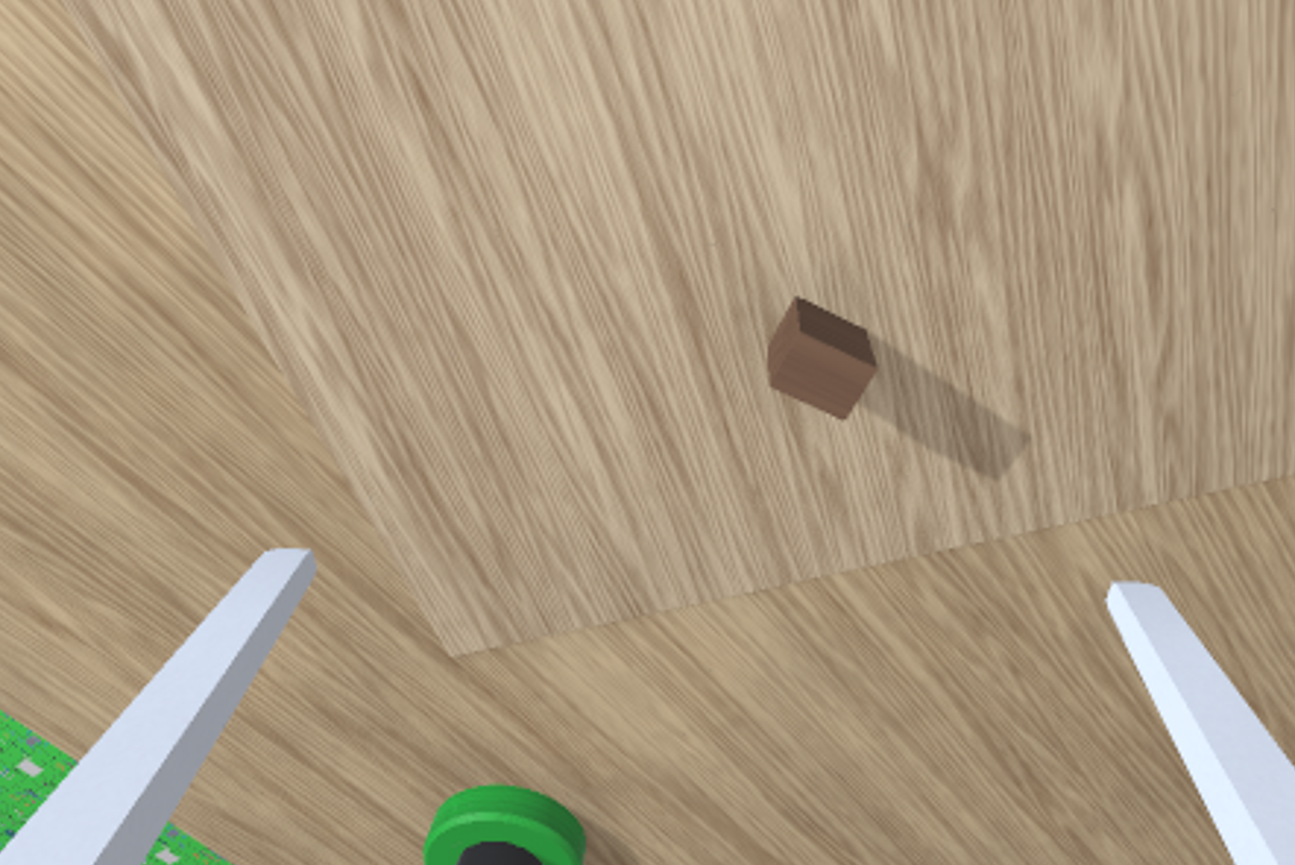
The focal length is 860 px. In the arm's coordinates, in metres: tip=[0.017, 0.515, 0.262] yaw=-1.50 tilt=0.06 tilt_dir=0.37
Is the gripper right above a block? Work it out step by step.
Block: at (821, 359)
Where the gripper would land: (738, 180)
Gap right in the image ≈ 0.032 m
Gap up in the image ≈ -0.053 m
Image right, in the arm's axes = (cos(yaw), sin(yaw)) = (cos(-1.50), sin(-1.50)) = (0.071, -0.997)
Image up, in the arm's axes = (-sin(yaw), cos(yaw)) = (0.997, 0.071)
Move = gap right * image right + gap up * image up = 0.032 * (0.071, -0.997) + (-0.053) * (0.997, 0.071) = (-0.051, -0.036) m
Target = tip + move = (0.017, 0.515) + (-0.051, -0.036) = (-0.034, 0.479) m
Length of the move = sqrt((-0.051)^2 + (-0.036)^2) = 0.062 m
Lined up (within 0.02 m)? 0.062 >= 0.02, so no
